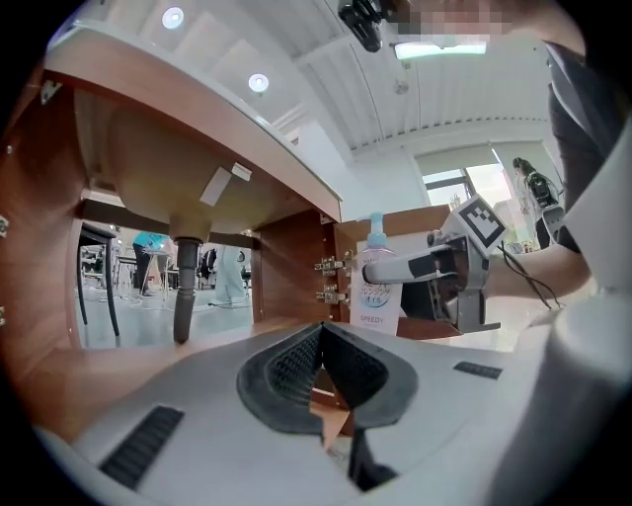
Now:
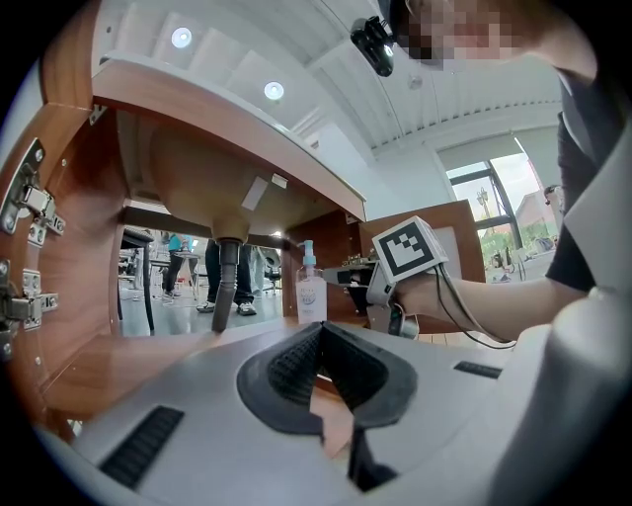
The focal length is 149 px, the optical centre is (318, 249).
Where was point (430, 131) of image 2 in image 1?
[410, 137]
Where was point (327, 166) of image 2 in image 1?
[301, 160]
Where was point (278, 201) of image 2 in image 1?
[245, 196]
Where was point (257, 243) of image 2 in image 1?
[223, 242]
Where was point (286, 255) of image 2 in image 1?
[256, 255]
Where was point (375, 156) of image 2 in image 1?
[354, 157]
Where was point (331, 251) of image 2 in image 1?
[303, 253]
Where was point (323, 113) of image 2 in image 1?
[306, 110]
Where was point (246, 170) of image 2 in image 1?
[208, 160]
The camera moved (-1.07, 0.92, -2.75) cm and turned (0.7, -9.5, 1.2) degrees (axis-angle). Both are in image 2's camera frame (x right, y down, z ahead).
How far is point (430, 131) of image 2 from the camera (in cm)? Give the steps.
In image 1: (410, 137)
Lens distortion: too large to triangulate
Depth by eye ~ 176.5 cm
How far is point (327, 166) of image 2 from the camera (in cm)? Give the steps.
In image 1: (301, 160)
Lens distortion: too large to triangulate
Depth by eye ~ 27.9 cm
